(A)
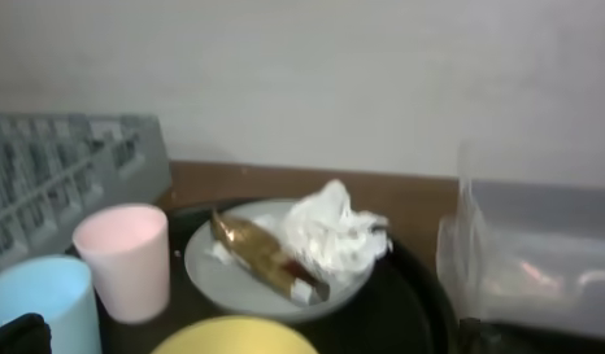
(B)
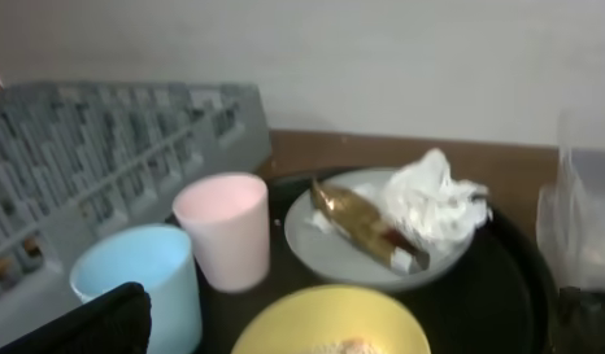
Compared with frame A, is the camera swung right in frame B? No
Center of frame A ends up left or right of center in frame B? Right
